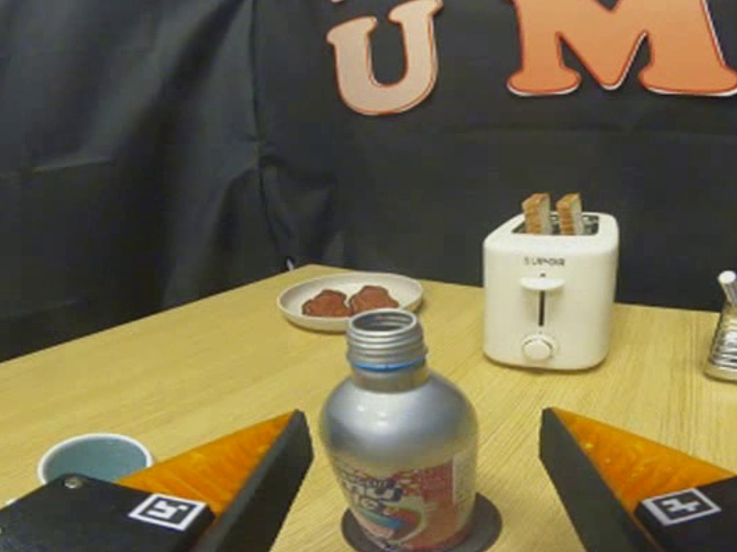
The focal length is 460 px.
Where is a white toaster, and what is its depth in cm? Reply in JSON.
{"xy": [549, 270], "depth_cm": 37.6}
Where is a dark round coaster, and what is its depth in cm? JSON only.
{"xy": [488, 520], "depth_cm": 22.7}
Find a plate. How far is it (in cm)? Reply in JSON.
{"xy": [346, 281], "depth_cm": 67.6}
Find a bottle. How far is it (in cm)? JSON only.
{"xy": [395, 423], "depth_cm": 16.5}
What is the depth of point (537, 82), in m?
0.58
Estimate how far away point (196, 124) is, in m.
0.77
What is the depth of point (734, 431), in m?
0.27
